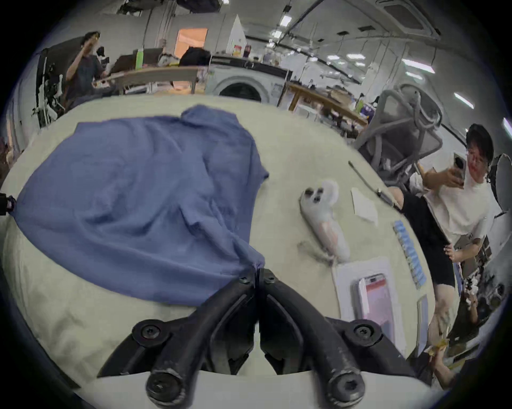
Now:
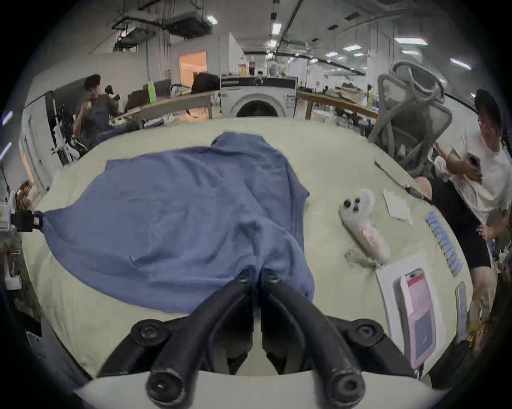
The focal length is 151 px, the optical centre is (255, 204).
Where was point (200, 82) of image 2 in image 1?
[190, 55]
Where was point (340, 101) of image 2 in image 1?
[327, 100]
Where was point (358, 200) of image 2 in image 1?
[321, 190]
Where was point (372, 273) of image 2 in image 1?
[327, 270]
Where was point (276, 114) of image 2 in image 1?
[259, 100]
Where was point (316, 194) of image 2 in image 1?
[278, 179]
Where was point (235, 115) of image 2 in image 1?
[217, 94]
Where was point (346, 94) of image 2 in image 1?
[335, 94]
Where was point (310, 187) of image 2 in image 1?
[272, 171]
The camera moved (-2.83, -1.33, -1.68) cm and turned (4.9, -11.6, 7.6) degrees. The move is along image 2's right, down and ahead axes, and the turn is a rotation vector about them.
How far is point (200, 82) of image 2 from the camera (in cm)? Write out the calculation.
Same point in image 1: (190, 55)
Lens distortion: too large to triangulate
Depth ≈ 83.2 cm
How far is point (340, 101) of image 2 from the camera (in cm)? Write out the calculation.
Same point in image 1: (327, 100)
Lens distortion: too large to triangulate
Depth ≈ 89.2 cm
